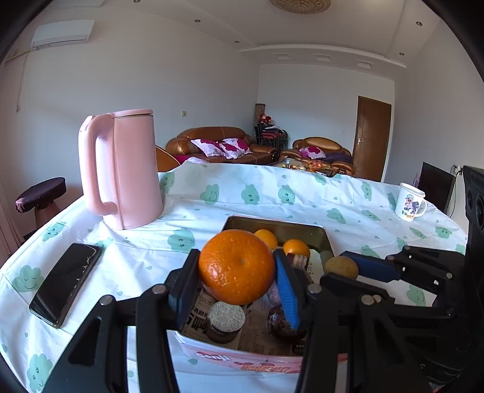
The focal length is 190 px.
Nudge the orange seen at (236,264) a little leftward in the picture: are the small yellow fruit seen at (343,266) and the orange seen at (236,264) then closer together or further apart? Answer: further apart
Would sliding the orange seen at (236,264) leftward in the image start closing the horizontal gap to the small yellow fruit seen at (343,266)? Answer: no
